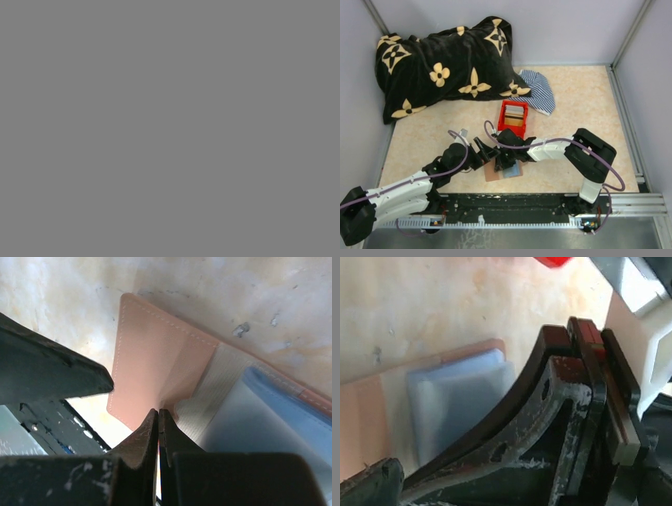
- What's the distance to the light blue card at (452, 398) from the camera position? Tell me briefly.
- Depth: 237 mm.
- Distance of the point at (533, 300) from the lens? Tell me briefly.
- 298 mm from the camera.
- From the camera, how far is the point at (428, 363)? Tell me briefly.
- It's roughly 222 mm from the lens.
- How far from the camera would you say the point at (480, 320) is? Tell me briefly.
- I'd say 253 mm.
- Determine the distance from the light blue card at (452, 398) to the point at (482, 390). Tell me briefly.
- Roughly 26 mm.
